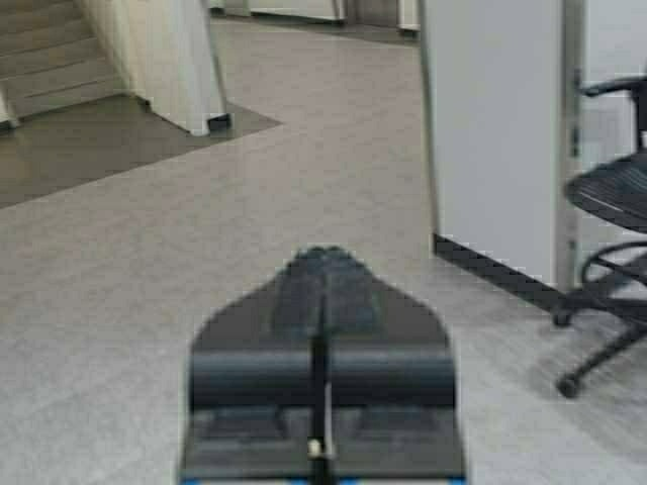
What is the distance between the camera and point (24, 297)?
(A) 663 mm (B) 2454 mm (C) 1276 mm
B
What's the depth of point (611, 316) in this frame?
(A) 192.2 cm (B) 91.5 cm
A
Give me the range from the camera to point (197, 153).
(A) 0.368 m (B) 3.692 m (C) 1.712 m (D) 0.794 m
B
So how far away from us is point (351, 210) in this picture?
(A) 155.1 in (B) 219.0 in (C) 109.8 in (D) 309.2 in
C
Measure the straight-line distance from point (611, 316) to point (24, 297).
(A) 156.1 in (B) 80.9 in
B
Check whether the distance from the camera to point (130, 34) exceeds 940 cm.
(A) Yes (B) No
B
